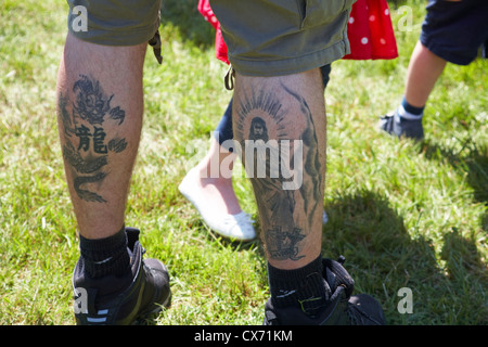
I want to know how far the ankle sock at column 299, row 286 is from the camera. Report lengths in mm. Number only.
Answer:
1158
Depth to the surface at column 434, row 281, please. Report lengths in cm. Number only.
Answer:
140.9
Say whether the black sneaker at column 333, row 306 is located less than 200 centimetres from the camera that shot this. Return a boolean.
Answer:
true
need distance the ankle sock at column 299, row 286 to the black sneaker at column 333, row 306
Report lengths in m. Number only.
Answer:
0.062
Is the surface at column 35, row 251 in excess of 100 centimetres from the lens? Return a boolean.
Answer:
true
